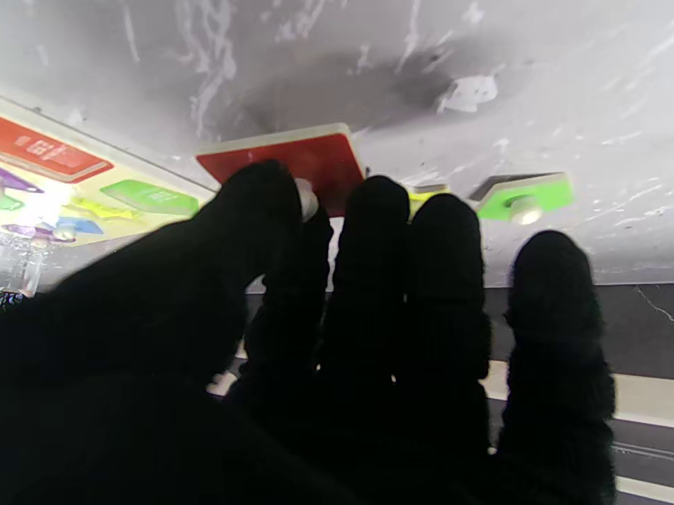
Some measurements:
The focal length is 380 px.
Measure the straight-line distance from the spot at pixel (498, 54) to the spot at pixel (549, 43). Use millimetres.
11 millimetres.
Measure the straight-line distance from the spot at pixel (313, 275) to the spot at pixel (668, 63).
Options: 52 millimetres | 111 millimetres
111 millimetres
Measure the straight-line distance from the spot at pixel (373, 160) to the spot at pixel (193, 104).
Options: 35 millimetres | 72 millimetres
72 millimetres
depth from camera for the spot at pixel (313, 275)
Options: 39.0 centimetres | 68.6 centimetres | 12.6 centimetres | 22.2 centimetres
12.6 centimetres
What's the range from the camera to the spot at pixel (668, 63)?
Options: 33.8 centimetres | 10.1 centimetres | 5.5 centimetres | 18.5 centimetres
10.1 centimetres
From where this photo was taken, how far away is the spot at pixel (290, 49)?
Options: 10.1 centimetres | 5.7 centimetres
10.1 centimetres
